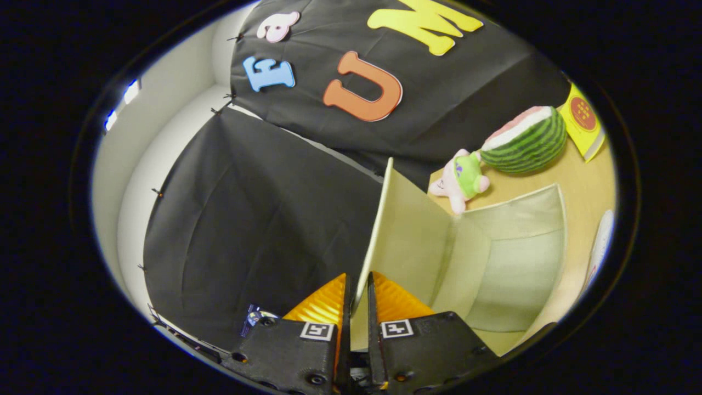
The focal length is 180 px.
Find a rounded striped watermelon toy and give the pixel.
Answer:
[526, 140]

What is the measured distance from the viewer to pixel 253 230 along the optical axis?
0.760 meters

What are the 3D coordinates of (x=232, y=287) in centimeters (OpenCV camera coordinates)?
(-63.7, 51.9, 62.0)

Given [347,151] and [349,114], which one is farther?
[347,151]

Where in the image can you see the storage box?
[510,263]

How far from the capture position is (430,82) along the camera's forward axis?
1.392 ft

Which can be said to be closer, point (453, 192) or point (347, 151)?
point (453, 192)

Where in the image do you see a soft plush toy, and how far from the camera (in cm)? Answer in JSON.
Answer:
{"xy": [461, 179], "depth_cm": 43.1}

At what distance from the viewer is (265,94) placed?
69.3 centimetres

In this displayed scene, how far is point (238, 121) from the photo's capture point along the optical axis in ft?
2.697

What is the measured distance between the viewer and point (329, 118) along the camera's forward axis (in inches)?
29.09

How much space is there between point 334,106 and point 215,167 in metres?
0.753

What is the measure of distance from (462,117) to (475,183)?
308 mm

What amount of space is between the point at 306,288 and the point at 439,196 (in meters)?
0.803

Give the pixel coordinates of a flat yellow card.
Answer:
[582, 122]

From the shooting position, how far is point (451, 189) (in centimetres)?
49.4

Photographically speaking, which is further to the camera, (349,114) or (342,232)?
(342,232)

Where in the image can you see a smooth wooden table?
[587,181]

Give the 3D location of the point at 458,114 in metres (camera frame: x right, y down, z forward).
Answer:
(0.369, -0.354, 0.484)

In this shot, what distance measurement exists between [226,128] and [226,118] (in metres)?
0.108

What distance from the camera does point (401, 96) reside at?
20.55 inches

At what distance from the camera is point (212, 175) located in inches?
28.89
